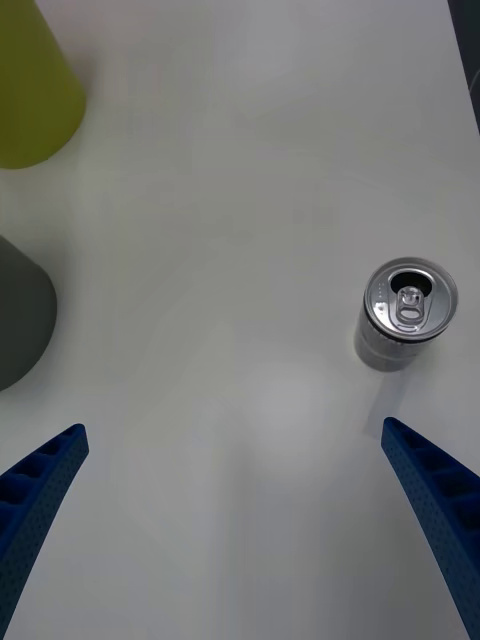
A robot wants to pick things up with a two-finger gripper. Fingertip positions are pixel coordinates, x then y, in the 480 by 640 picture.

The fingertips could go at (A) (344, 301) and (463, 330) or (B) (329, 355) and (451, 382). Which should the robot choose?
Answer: A

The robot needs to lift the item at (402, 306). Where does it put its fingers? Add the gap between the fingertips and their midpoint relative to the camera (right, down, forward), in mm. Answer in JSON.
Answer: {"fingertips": [[349, 291], [458, 339]], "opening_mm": 75, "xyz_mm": [108, -5, 260]}

